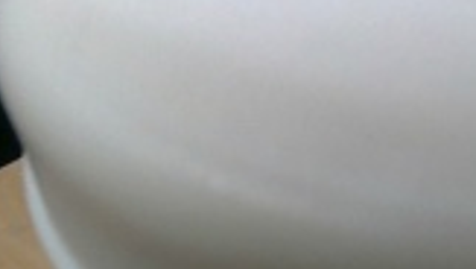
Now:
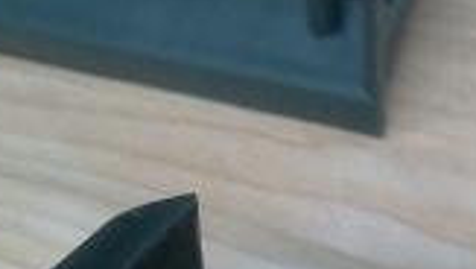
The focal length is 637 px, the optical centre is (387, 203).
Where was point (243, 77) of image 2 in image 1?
out of view
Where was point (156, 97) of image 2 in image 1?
out of view
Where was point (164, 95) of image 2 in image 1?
out of view
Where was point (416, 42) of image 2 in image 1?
out of view
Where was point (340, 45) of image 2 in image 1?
out of view
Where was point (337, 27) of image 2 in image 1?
out of view
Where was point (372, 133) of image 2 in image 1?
out of view
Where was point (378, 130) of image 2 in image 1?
out of view
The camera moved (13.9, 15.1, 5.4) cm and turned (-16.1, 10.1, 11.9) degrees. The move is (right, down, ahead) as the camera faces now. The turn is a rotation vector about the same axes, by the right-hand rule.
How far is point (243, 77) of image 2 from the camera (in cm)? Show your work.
Match in image 1: out of view, so can't triangulate
Depth ≈ 16.2 cm
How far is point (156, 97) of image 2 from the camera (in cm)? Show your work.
Match in image 1: out of view, so can't triangulate
Depth ≈ 17.6 cm
